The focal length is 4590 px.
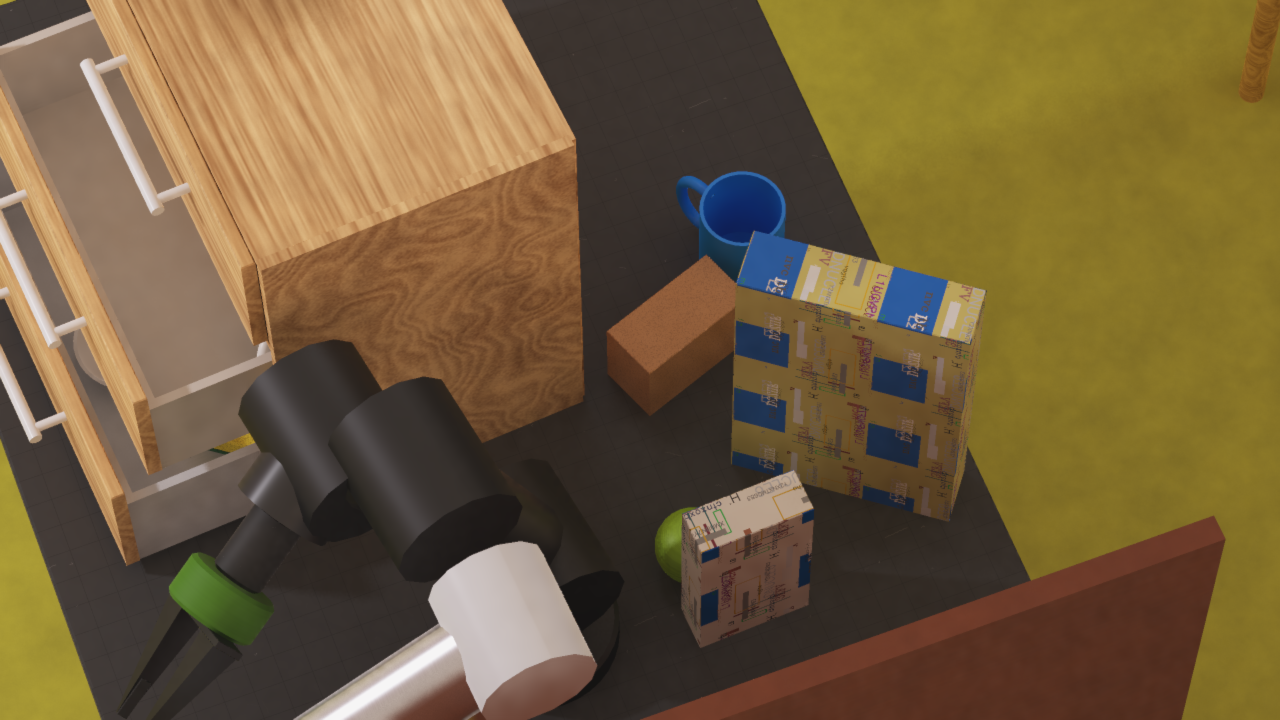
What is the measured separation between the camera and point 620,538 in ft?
12.549

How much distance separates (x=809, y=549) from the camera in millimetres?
3700

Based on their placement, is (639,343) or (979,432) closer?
(639,343)

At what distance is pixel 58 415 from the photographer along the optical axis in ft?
12.451

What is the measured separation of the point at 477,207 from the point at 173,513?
426 millimetres

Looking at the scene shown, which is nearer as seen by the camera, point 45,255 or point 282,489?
point 282,489

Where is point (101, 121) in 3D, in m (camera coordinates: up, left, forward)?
(0.200, 0.451, 3.844)

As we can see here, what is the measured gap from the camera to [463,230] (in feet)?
11.645

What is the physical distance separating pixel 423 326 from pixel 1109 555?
668mm

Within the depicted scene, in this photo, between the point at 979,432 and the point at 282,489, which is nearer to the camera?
the point at 282,489

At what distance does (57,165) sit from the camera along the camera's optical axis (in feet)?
12.547

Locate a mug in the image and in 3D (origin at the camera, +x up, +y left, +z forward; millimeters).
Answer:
(732, 215), at (124, -79, 3932)

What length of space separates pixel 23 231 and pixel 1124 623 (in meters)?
1.128

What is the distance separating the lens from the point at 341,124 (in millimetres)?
3525

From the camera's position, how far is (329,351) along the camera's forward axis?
3.482 m

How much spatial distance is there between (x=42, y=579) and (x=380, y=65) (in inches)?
53.28

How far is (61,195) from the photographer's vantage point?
12.502ft

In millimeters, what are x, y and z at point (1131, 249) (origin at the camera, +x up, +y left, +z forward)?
(119, -528, 4932)
